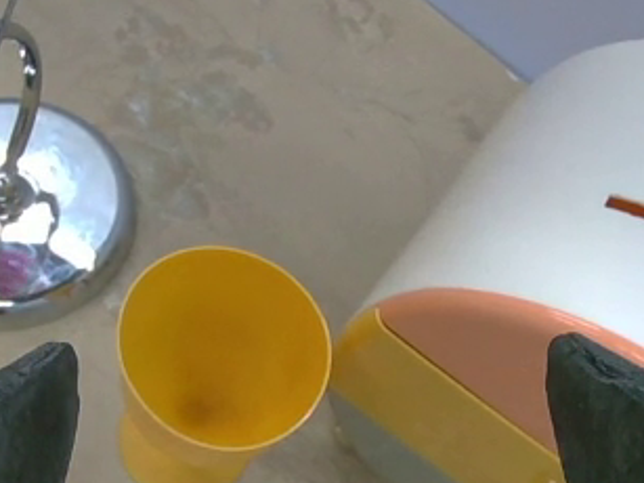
Prompt: The point at (x=424, y=267) is less than 20 inches from camera, true?
(A) No
(B) Yes
Response: (B) Yes

Prompt: I'd like the distance from the camera to the point at (x=535, y=57).
(A) 25.5 inches
(B) 40.3 inches
Response: (A) 25.5 inches

Prompt: Which has the larger depth value, the point at (x=212, y=127) or the point at (x=355, y=337)?
(A) the point at (x=355, y=337)
(B) the point at (x=212, y=127)
Response: (B) the point at (x=212, y=127)

Prompt: Is it the point at (x=412, y=145) or the point at (x=162, y=358) that's closer to the camera?
(A) the point at (x=162, y=358)
(B) the point at (x=412, y=145)
Response: (A) the point at (x=162, y=358)

Prompt: Distance of the point at (x=296, y=376) from the lens?
(A) 8.9 inches
(B) 13.9 inches
Response: (B) 13.9 inches

Prompt: What's the length of the vector from the point at (x=162, y=358) to the point at (x=355, y=337)?
(A) 2.2 inches
(B) 10.4 inches
(C) 6.2 inches
(D) 3.7 inches
Response: (D) 3.7 inches

